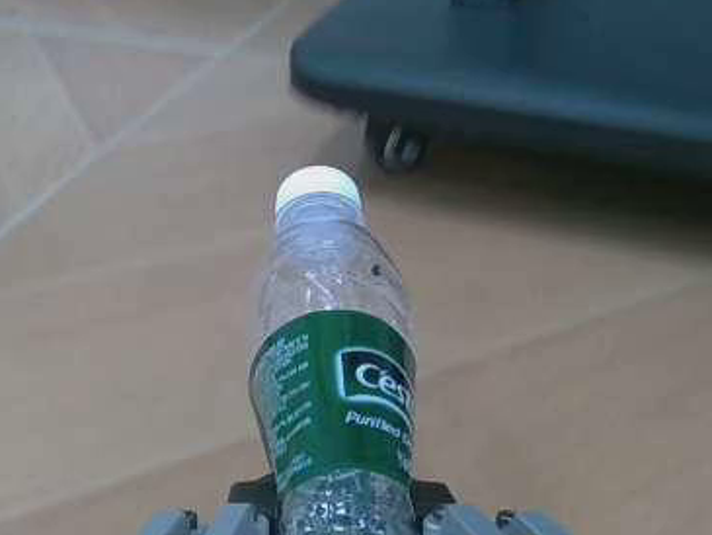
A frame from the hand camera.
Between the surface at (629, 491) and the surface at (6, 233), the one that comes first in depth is the surface at (629, 491).
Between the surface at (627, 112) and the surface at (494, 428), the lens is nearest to the surface at (494, 428).
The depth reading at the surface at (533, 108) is 0.390 m.
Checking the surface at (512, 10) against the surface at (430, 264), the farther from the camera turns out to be the surface at (512, 10).
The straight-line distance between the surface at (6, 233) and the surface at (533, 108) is 0.292 m.
